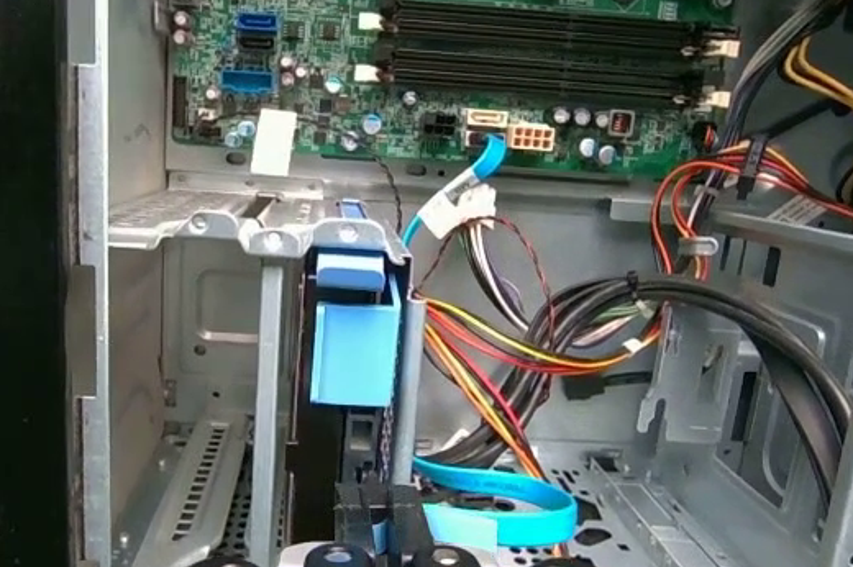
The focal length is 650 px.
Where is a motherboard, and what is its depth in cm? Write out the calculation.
Position in the image: (425, 7)
Edge pixels: (171, 18), (732, 18)
Size in pixels = 732 - 171 = 561 px
Actual size ≈ 24.4 cm
Depth = focal length · actual size / size in pixels = 650 · 24.4 / 561 = 28.3 cm
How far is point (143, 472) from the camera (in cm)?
26.5
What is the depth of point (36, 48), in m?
0.13
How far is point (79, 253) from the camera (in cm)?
14.6
